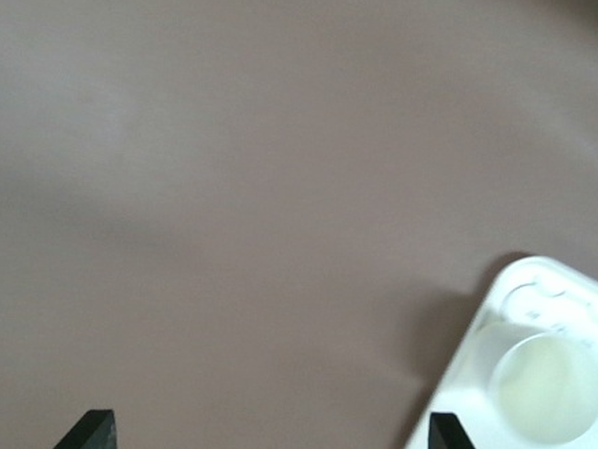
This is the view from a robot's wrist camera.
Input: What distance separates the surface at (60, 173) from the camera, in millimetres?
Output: The surface at (60, 173) sits about 406 mm away.
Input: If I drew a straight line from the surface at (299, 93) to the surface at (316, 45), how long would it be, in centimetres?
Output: roughly 3.9 cm
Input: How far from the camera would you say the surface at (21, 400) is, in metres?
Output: Around 0.411 m.
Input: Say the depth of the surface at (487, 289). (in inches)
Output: Around 16.3 in.
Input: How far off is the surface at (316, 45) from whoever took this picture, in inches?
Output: Maybe 16.0 in.
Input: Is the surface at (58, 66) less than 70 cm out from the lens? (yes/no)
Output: Yes.
